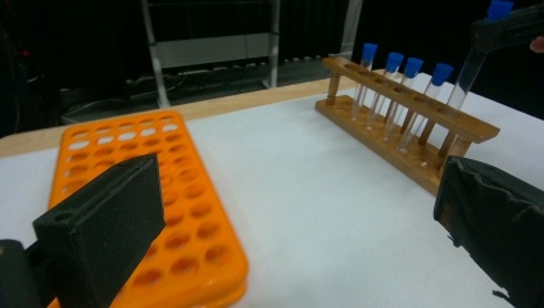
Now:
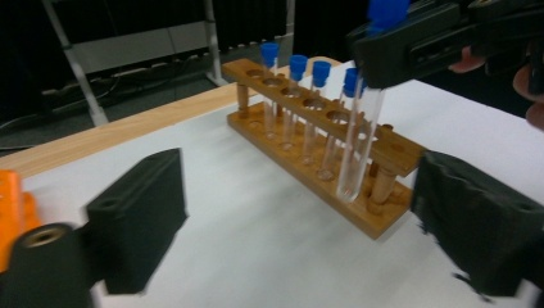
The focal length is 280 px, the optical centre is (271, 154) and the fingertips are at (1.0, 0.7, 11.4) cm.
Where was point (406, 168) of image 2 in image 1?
[480, 137]
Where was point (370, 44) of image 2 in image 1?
[485, 26]
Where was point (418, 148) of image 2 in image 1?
[490, 126]
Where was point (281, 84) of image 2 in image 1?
[374, 76]
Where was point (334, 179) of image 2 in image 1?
[408, 154]
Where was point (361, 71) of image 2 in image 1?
[475, 42]
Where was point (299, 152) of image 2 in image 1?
[379, 133]
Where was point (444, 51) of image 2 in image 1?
[525, 32]
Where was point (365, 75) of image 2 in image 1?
[477, 44]
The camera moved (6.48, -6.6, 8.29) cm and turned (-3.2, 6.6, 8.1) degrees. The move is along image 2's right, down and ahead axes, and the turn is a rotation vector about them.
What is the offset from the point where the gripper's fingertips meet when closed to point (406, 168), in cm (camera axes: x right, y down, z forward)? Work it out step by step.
Same point in image 1: (480, 137)
Lens distortion: small
With the camera's turn undone = (480, 137) rotated by (3.2, -6.6, -8.1) degrees = (430, 98)
Shift in y = 98 - 168 = -70 px
Pixels from centre = 98 - 154 = -56 px
Depth = (focal length * move down - pixels from centre * move ahead) / shift = (280 * (-6.6) - (-56) * 8.29) / (-70) = (-1848 - (-464.24)) / (-70) = -1383.76 / (-70) = 19.8 cm
Right of the camera = (x - centre x) * depth / focal length = (406 - 271) * 19.8 / 280 = 9.5 cm
Down from the camera = (y - centre y) * depth / focal length = (168 - 154) * 19.8 / 280 = 1.0 cm
Offset = (right, down, depth) - fingertips = (9.5, 1.0, 19.8) - (1.0, 0.7, 11.4) = (8.5, 0.3, 8.4) cm
Between the fingers? no
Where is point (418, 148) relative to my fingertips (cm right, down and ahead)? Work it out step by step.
Same point in image 1: (490, 126)
Lens distortion: small
With the camera's turn undone = (490, 126) rotated by (3.2, -6.6, -8.1) degrees = (437, 86)
Shift in y = 86 - 148 = -62 px
Pixels from centre = 86 - 154 = -68 px
Depth = (focal length * move down - pixels from centre * move ahead) / shift = (280 * (-6.6) - (-68) * 8.29) / (-62) = (-1848 - (-563.72)) / (-62) = -1284.28 / (-62) = 20.7 cm
Right of the camera = (x - centre x) * depth / focal length = (418 - 271) * 20.7 / 280 = 10.9 cm
Down from the camera = (y - centre y) * depth / focal length = (148 - 154) * 20.7 / 280 = -0.4 cm
Offset = (right, down, depth) - fingertips = (10.9, -0.4, 20.7) - (1.0, 0.7, 11.4) = (9.9, -1.1, 9.3) cm
Between the fingers? no
